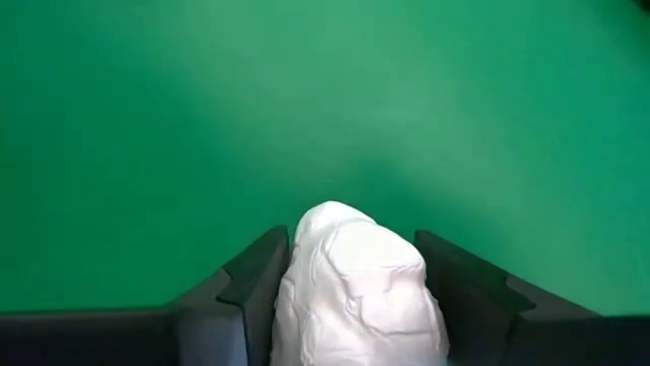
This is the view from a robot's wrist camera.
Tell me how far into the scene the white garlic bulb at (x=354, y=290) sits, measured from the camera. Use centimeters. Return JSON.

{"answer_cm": 7.6}

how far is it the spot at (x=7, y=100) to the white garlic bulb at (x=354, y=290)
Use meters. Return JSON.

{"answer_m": 0.228}

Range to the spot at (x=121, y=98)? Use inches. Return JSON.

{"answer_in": 6.9}

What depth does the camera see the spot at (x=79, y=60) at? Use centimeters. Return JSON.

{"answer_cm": 17.8}

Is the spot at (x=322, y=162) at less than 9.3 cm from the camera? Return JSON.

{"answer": false}

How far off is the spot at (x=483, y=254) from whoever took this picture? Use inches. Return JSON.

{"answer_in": 6.0}

